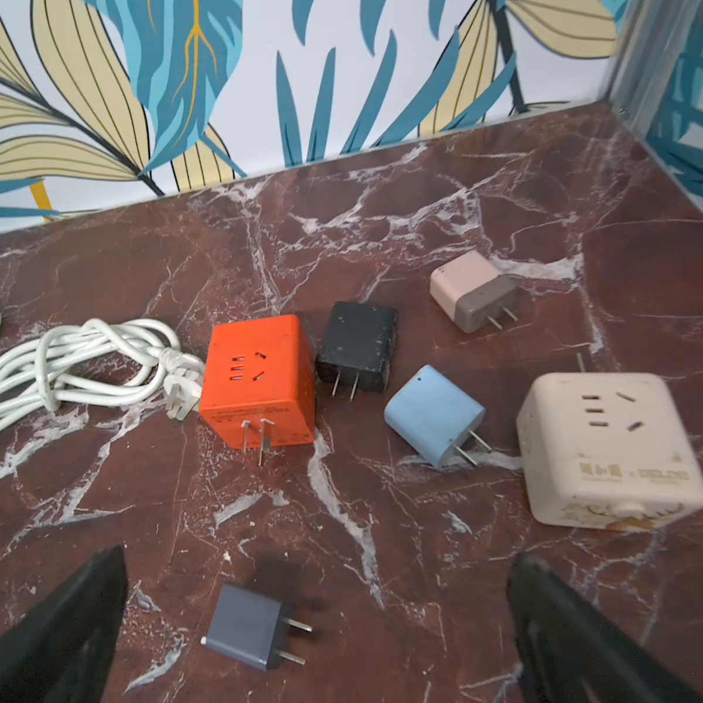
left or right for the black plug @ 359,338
For the black plug @ 359,338, it's right.

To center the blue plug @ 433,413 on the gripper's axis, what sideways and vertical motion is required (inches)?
To line the gripper up with the blue plug @ 433,413 in its own frame, it should move 2.8 in to the right and 1.9 in down.

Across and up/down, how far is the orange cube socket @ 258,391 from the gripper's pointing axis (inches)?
You'd move 1.2 in to the left and 1.4 in down.

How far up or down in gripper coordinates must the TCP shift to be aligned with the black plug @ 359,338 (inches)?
The up/down offset of the black plug @ 359,338 from the tool axis, in gripper coordinates, is 1.1 in down.

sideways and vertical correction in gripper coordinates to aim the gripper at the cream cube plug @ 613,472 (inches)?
Aligning the claw with the cream cube plug @ 613,472 in the gripper frame takes 5.1 in to the right and 1.3 in down.

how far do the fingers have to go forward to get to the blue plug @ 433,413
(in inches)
About 5.1 in along the axis.

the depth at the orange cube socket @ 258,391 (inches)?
9.0 in, roughly.

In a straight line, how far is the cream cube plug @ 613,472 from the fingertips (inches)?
5.9 in in a straight line.

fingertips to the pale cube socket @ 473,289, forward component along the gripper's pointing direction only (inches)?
Approx. 7.9 in.

